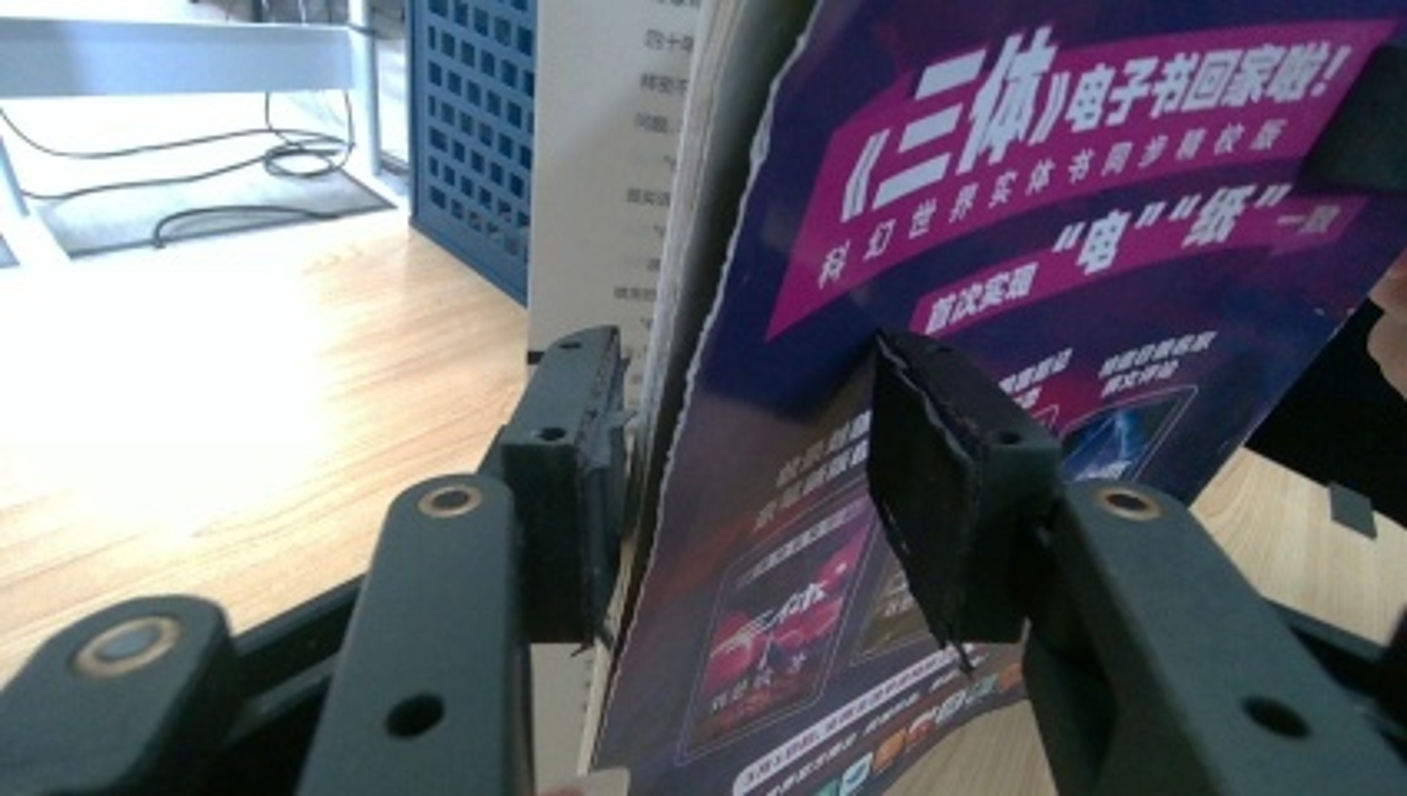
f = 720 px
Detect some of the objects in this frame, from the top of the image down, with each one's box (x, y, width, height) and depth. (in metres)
1. blue perforated plastic basket: [408, 0, 130, 302]; 0.366 m
2. black cable: [0, 93, 355, 109]; 1.900 m

